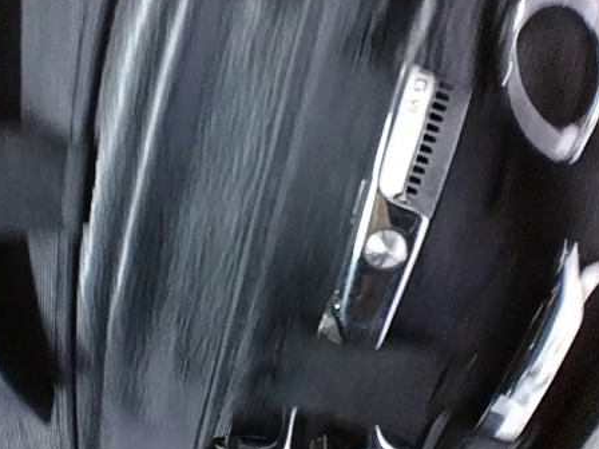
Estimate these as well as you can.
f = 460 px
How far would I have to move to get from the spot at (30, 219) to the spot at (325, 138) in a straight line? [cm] 5.4
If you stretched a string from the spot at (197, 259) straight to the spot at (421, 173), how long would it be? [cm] 4.4
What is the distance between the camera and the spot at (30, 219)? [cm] 7.0
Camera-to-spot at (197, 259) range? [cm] 8.4
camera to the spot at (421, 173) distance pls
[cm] 7.8
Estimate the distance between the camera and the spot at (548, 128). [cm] 7.2
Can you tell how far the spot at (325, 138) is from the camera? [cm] 7.7
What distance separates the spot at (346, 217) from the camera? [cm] 8.2
